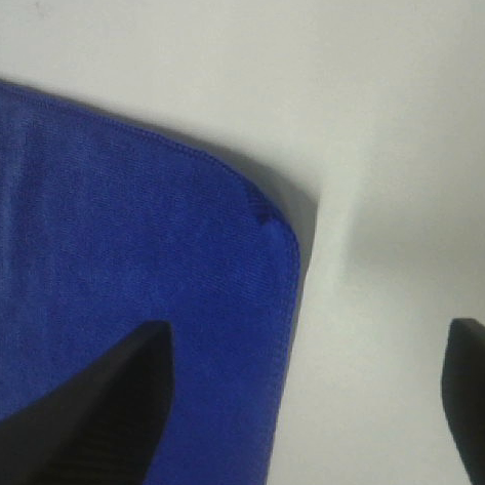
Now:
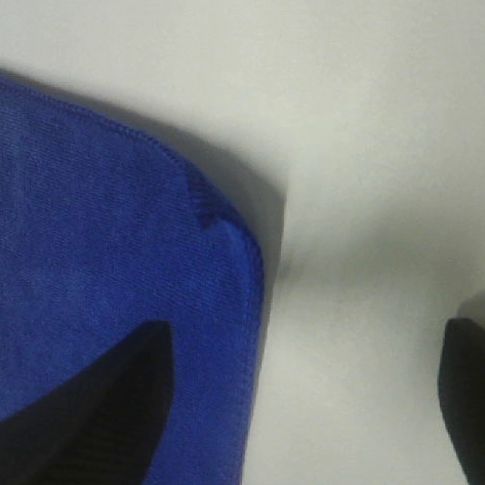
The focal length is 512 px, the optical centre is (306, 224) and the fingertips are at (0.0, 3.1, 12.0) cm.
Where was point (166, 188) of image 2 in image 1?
[218, 198]
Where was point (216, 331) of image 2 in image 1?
[257, 314]
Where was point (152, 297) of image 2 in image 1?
[201, 288]
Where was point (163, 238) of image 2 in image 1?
[213, 238]
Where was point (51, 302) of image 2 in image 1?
[106, 297]
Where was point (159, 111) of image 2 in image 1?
[214, 135]
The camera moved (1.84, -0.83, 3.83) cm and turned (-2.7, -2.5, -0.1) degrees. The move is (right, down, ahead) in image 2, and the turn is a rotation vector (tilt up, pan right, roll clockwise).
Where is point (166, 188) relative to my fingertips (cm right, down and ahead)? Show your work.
In image 1: (218, 198)
Lens distortion: small
Without the rotation = (218, 198) rotated by (2.7, 2.5, 0.1) degrees = (241, 174)
Shift in x = 241 - 166 = 75 px
Pixels from centre = 241 - 306 = -65 px
Depth = (focal length * move right - pixels from centre * move ahead) / shift = (512 * 1.84 - (-65) * 3.83) / 75 = (942.08 - (-248.95)) / 75 = 1191.03 / 75 = 15.9 cm
Right of the camera = (x - centre x) * depth / focal length = (166 - 306) * 15.9 / 512 = -4.3 cm
Down from the camera = (y - centre y) * depth / focal length = (188 - 224) * 15.9 / 512 = -1.1 cm
From the fingertips = (right, down, depth) - fingertips = (-4.3, -1.1, 15.9) - (0.0, 3.1, 12.0) = (-4.3, -4.2, 3.9) cm
Between the fingers? no
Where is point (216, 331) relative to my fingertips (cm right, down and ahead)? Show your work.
In image 1: (257, 314)
Lens distortion: small
Without the rotation = (257, 314) rotated by (2.7, 2.5, 0.1) degrees = (280, 289)
Shift in x = 280 - 216 = 64 px
Pixels from centre = 280 - 306 = -26 px
Depth = (focal length * move right - pixels from centre * move ahead) / shift = (512 * 1.84 - (-26) * 3.83) / 64 = (942.08 - (-99.58)) / 64 = 1041.66 / 64 = 16.3 cm
Right of the camera = (x - centre x) * depth / focal length = (216 - 306) * 16.3 / 512 = -2.9 cm
Down from the camera = (y - centre y) * depth / focal length = (331 - 224) * 16.3 / 512 = 3.4 cm
From the fingertips = (right, down, depth) - fingertips = (-2.9, 3.4, 16.3) - (0.0, 3.1, 12.0) = (-2.9, 0.3, 4.3) cm
Between the fingers? no
